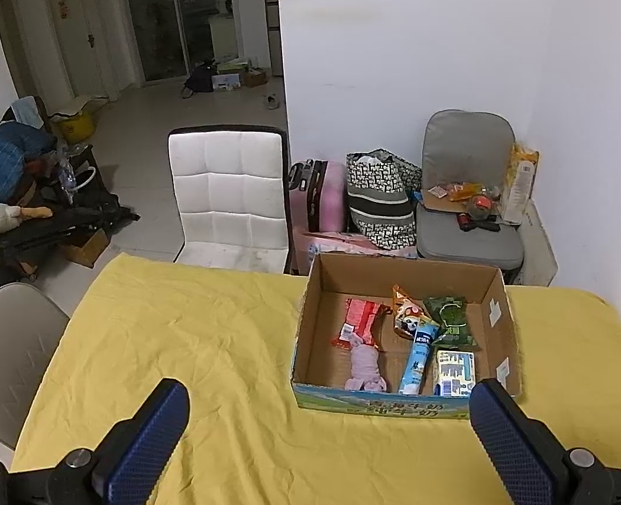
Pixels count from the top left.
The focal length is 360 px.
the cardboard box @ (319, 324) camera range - 63.0 cm
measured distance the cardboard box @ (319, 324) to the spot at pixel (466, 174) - 96.7 cm
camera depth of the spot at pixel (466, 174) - 127.7 cm
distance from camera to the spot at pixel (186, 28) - 364.2 cm
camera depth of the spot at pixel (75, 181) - 190.1 cm
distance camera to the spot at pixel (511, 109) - 113.7 cm
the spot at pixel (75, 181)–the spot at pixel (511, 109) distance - 234.1 cm
